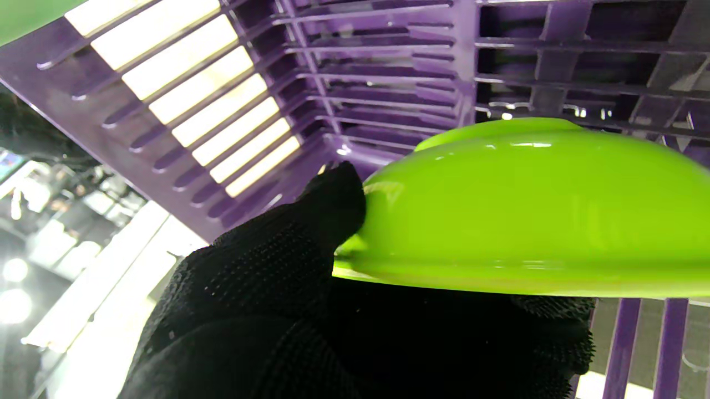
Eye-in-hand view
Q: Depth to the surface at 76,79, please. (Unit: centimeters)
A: 16.9 cm.
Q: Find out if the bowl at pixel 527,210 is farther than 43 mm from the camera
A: Yes.
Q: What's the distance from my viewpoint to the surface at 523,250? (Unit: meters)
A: 0.073 m.
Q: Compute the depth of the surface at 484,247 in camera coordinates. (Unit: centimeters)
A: 7.7 cm.
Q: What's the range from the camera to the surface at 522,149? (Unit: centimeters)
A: 8.0 cm.
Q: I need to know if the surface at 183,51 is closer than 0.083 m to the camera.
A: No.
